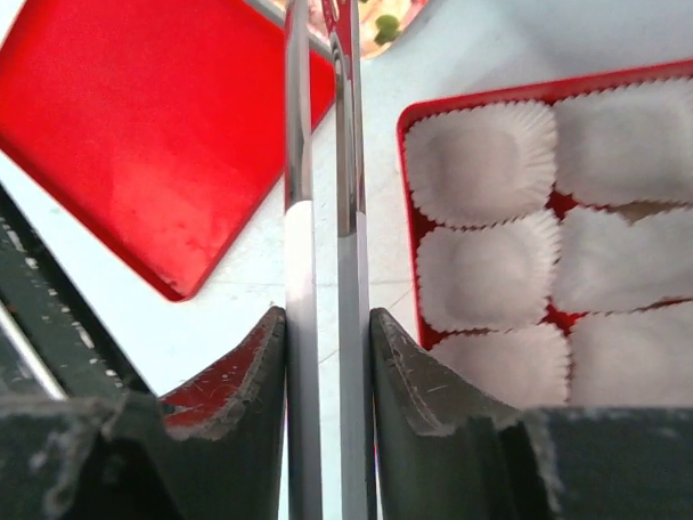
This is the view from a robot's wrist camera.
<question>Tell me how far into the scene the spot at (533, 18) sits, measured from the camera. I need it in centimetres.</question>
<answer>About 30.5 cm.</answer>
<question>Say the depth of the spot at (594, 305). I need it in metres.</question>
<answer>About 0.284 m.</answer>
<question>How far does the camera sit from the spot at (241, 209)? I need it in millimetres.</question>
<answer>About 346 mm.</answer>
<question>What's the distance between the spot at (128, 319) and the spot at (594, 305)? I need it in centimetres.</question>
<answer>About 32.1 cm.</answer>
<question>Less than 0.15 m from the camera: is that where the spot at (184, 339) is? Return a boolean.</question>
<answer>False</answer>
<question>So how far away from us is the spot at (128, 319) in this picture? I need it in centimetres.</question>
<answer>About 36.9 cm.</answer>
